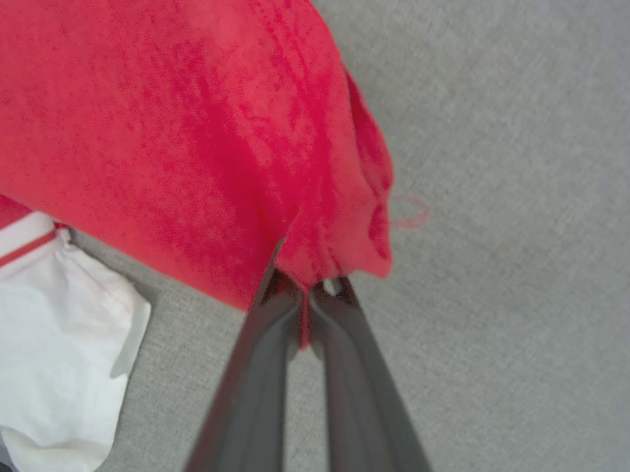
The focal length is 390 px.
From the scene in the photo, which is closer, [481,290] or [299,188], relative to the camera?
[299,188]

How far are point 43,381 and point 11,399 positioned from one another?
0.025 metres

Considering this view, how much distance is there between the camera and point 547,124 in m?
0.172

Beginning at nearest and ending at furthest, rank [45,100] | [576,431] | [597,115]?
[45,100], [597,115], [576,431]

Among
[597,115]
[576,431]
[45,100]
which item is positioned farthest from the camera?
[576,431]

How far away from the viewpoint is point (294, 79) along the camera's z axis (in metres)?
0.146

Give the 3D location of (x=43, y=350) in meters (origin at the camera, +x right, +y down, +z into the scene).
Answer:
(-0.129, 0.055, 0.174)

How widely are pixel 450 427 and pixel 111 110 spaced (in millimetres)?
225

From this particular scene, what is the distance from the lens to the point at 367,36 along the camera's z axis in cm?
15.3

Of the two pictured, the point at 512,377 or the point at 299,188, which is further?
the point at 512,377

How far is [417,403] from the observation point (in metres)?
0.201

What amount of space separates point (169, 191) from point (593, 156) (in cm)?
19.3

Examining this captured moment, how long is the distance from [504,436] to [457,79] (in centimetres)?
19.0

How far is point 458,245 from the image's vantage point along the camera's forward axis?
18.0cm

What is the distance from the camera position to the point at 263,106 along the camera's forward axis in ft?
0.483

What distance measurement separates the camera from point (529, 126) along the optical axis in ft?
0.560

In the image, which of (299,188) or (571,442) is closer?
(299,188)

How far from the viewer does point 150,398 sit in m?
0.191

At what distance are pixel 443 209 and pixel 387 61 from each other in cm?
6.9

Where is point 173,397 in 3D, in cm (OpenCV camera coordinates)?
(-7.2, 8.2, 19.1)

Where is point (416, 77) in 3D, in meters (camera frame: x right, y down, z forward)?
(0.043, -0.067, 0.159)

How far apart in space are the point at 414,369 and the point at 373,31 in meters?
0.159

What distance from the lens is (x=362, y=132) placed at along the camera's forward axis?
0.156 metres
